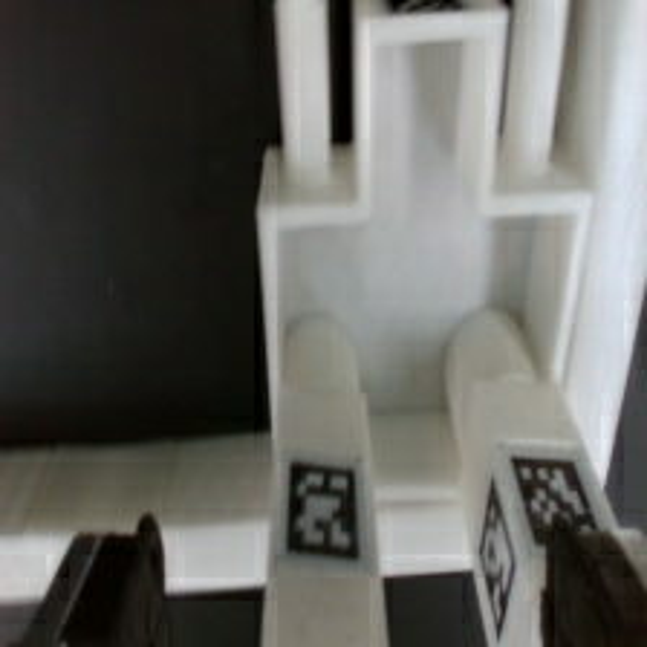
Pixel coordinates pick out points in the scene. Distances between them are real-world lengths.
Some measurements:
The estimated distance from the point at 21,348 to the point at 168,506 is 71 millimetres.
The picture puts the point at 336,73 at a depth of 154 millimetres.
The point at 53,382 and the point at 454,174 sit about 168 millimetres from each other.
